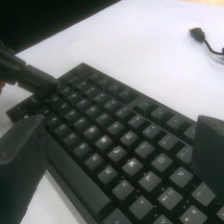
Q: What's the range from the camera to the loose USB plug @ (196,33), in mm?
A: 350 mm
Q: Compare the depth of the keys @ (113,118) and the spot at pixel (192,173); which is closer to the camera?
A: The spot at pixel (192,173)
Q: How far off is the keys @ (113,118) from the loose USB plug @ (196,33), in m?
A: 0.212 m
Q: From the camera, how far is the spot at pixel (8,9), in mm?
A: 426 mm
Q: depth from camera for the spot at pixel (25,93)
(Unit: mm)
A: 328 mm
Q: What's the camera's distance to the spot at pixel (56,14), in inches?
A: 19.3 in
